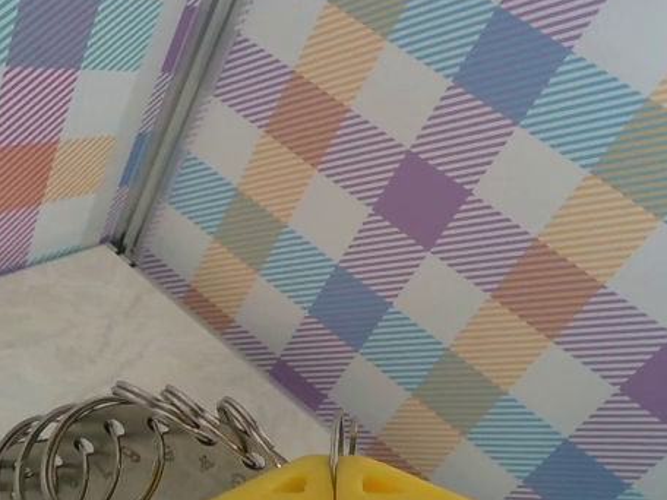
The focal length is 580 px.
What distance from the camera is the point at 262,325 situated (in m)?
0.827

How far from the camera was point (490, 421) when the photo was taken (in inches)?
28.22

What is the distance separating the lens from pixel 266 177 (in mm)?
767

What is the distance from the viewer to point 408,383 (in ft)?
2.466

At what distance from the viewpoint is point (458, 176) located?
2.172 ft

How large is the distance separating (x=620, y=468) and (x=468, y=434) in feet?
0.587

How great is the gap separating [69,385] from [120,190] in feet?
1.025

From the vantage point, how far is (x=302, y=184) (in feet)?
2.454

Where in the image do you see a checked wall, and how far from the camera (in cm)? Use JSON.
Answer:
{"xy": [530, 211], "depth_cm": 63.9}

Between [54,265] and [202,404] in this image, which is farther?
[54,265]

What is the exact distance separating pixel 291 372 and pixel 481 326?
0.938 ft

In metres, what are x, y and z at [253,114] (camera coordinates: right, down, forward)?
(-0.103, -0.175, 0.752)

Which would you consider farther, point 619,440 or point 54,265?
point 54,265

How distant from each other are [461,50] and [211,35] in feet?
1.012

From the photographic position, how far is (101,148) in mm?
721

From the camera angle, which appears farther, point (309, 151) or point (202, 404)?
point (309, 151)

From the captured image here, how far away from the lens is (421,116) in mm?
663

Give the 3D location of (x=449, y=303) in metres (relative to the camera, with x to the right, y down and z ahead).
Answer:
(0.142, 0.066, 0.703)

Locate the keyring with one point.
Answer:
(91,459)
